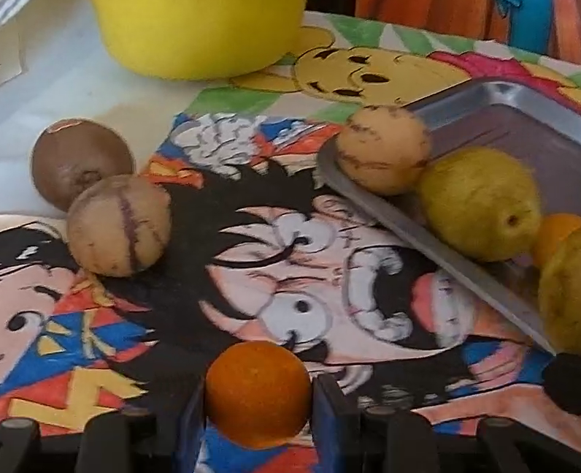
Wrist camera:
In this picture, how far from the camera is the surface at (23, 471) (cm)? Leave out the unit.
7.8

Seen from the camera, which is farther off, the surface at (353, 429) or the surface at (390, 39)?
surface at (390, 39)

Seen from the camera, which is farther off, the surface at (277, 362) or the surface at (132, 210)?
surface at (132, 210)

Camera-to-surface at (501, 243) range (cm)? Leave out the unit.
23.3

